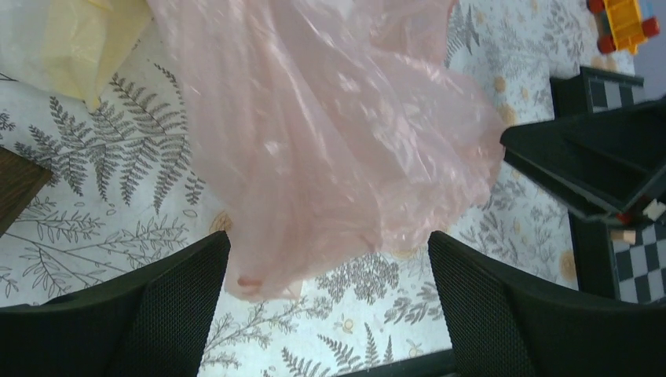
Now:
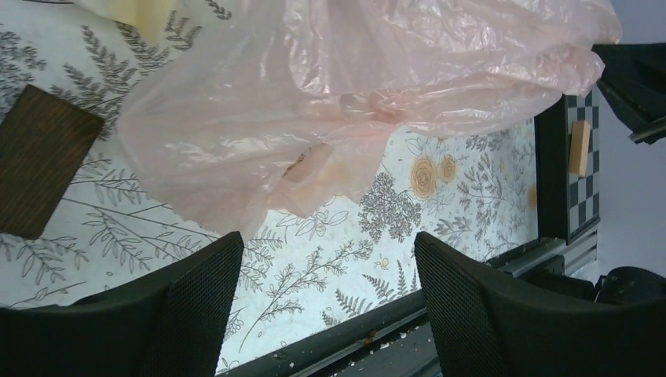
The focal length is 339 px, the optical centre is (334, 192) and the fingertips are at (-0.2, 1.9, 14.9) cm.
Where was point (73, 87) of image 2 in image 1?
[34, 143]
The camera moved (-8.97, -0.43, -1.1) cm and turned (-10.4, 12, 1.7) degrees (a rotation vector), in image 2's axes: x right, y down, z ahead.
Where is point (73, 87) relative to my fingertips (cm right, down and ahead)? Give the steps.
Same point in image 1: (34, 143)
Lens distortion: small
Without the rotation = (34, 143) rotated by (10.4, -12, -1.7) degrees = (-149, 68)
Parallax in x = -149 − 73 = -222 px
Pixels from centre = -149 − 334 = -483 px
Depth = (focal length × move right − pixels from centre × move ahead) / parallax = (339 × (-8.97) − (-483) × (-1.1)) / (-222) = (-3040.83 − 531.3) / (-222) = -3572.13 / (-222) = 16.1 cm
Right of the camera ≈ -12.6 cm
Down from the camera ≈ -5.0 cm
From the fingertips = (right, down, depth) − fingertips = (-12.6, -5.0, 16.1) − (-0.2, 1.9, 14.9) = (-12.4, -6.9, 1.2) cm
If I closed now, would that point be between the fingertips? no
